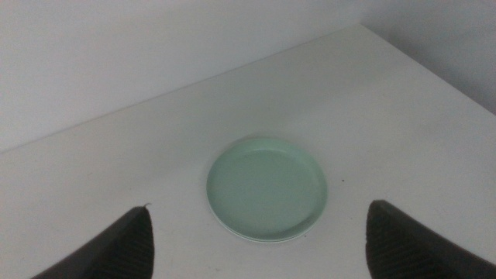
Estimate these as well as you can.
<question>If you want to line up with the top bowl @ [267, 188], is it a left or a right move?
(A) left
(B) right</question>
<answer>B</answer>
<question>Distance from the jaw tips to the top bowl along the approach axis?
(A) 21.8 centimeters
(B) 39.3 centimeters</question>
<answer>B</answer>
